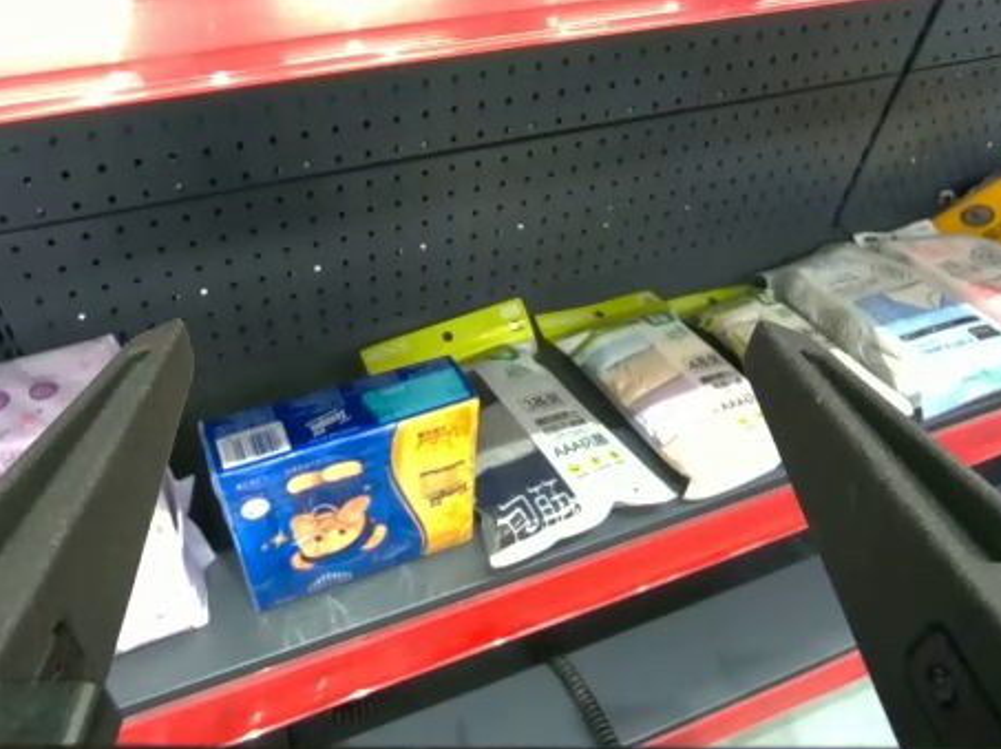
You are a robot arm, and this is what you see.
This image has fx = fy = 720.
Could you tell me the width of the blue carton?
15.7 cm

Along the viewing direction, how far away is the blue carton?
43.2 cm

